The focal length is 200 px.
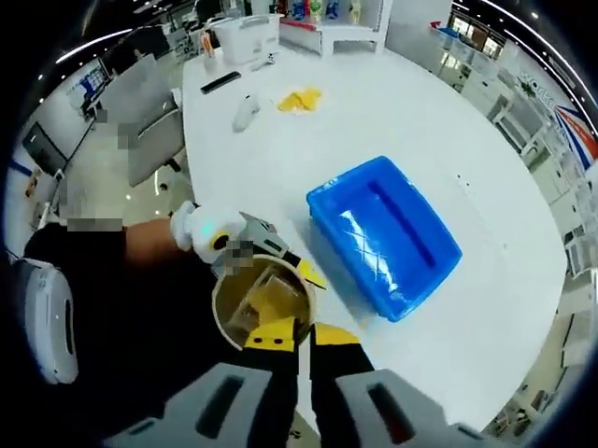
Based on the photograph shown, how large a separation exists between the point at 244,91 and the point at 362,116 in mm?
414

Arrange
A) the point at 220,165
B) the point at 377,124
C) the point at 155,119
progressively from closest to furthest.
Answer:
the point at 220,165 → the point at 377,124 → the point at 155,119

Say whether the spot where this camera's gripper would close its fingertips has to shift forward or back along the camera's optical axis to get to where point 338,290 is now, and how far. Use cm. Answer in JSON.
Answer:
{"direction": "forward", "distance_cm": 18.6}

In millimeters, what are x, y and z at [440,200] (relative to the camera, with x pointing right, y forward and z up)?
(298, 373, 56)

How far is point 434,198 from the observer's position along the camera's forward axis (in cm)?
37.5

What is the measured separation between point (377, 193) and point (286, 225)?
0.189 m

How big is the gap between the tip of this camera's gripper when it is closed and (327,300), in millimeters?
194

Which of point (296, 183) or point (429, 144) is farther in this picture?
point (429, 144)

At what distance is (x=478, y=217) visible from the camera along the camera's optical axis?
13.99 inches

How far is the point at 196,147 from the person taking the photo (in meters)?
0.450

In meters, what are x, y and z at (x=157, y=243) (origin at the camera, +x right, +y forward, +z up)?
(-0.287, 0.291, -0.035)

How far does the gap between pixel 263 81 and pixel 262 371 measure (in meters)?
0.789

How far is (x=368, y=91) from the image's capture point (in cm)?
53.0

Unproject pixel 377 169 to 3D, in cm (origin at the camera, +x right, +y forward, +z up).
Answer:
(12.5, 33.8, 10.2)

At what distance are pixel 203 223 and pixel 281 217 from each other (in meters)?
0.173

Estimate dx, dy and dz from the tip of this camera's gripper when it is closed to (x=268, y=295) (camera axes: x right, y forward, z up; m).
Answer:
(-0.042, 0.011, 0.002)

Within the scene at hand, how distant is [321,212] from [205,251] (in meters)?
0.167

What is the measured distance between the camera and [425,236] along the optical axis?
0.317m

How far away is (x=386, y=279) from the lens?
0.315 metres

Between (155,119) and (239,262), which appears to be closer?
(239,262)

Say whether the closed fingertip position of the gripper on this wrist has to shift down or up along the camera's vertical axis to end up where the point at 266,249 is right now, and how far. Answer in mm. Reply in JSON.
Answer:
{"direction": "up", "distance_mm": 23}

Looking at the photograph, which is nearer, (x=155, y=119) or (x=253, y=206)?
(x=253, y=206)

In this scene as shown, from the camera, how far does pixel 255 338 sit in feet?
0.259

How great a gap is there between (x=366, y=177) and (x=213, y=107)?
55.7cm

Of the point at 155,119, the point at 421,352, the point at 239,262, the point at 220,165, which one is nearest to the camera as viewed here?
the point at 239,262

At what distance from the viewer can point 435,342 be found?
0.264 metres

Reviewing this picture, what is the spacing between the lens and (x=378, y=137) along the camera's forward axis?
1.448 ft
